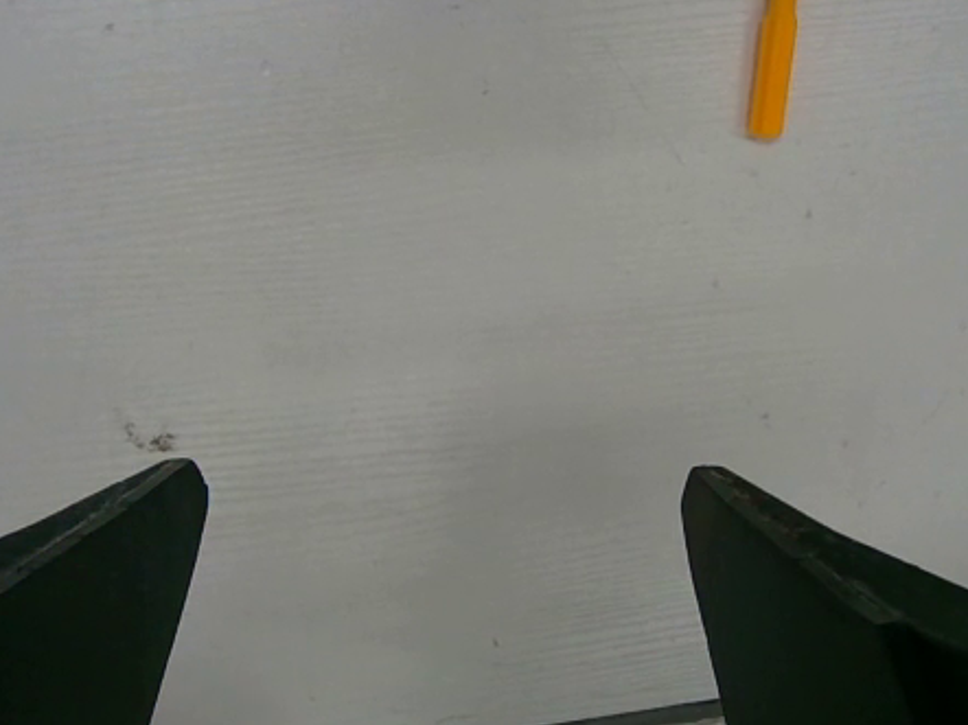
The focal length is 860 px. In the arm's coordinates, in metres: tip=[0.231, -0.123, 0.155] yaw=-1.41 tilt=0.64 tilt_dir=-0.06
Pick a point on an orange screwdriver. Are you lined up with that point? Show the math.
Orange screwdriver: pixel (776, 53)
Going straight down, the gripper lands at: (388, 326)
Gap right in the image ≈ 0.121 m
Gap up in the image ≈ 0.087 m
Image right, in the arm's axes = (cos(yaw), sin(yaw)) = (cos(-1.41), sin(-1.41)) = (0.160, -0.987)
Image up, in the arm's axes = (-sin(yaw), cos(yaw)) = (0.987, 0.160)
Move = gap right * image right + gap up * image up = 0.121 * (0.160, -0.987) + 0.087 * (0.987, 0.160) = (0.105, -0.106) m
New position = tip + move = (0.231, -0.123) + (0.105, -0.106) = (0.336, -0.229) m
Length of the move = sqrt(0.105^2 + (-0.106)^2) = 0.149 m
Lined up (within 0.02 m)? 0.149 >= 0.02, so no
